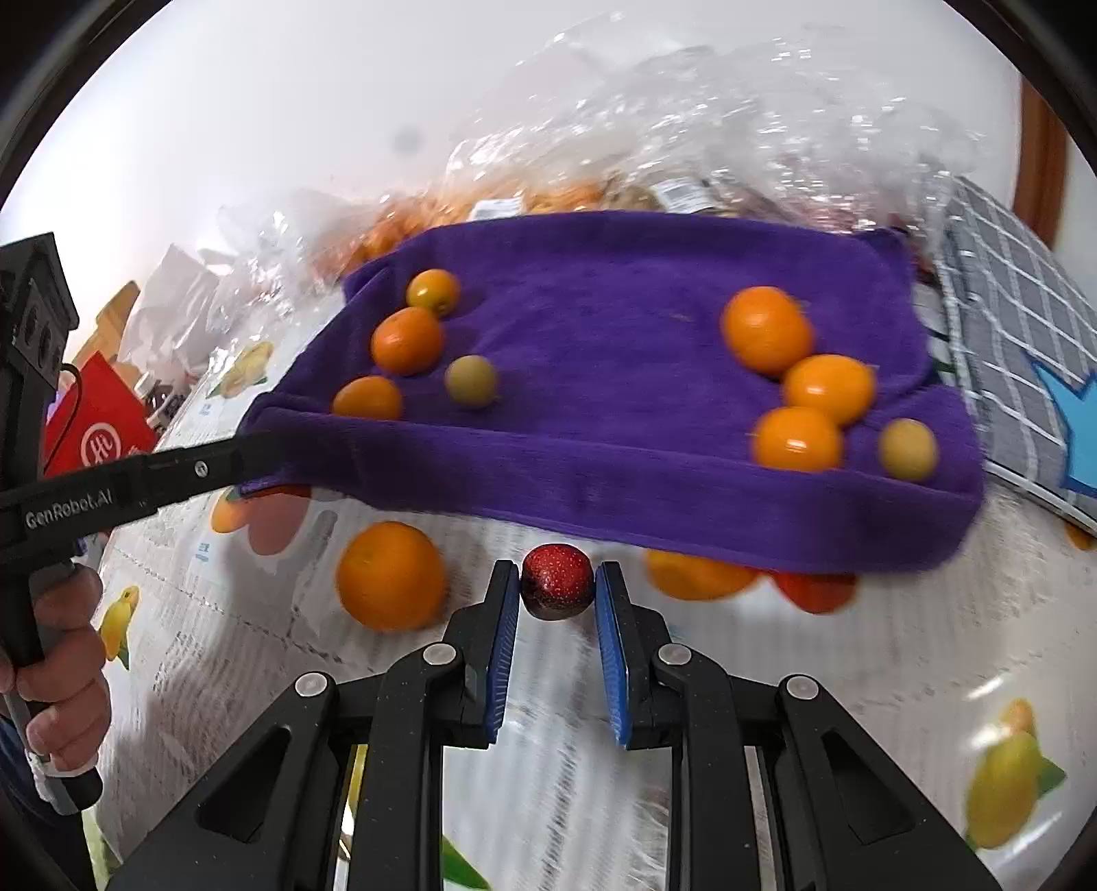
Q1. Does the width of the small greenish fruit @ <470, 381> fall short of 50 millimeters? Return a boolean.
A1. true

Q2. For the small dark red fruit @ <557, 581> to reach the purple towel @ <618, 384>, which depth direction relative to the camera is needed: farther or closer?
A2. farther

Q3. Against the small greenish fruit @ <470, 381>, is the small dark red fruit @ <557, 581> down or up in the picture?
A3. down

Q4. To get the purple towel @ <618, 384> onto the small dark red fruit @ <557, 581>, is the required image direction down or up?
A4. down

Q5. Is the small greenish fruit @ <470, 381> farther from or closer to the camera than the small dark red fruit @ <557, 581>? State which.
A5. farther

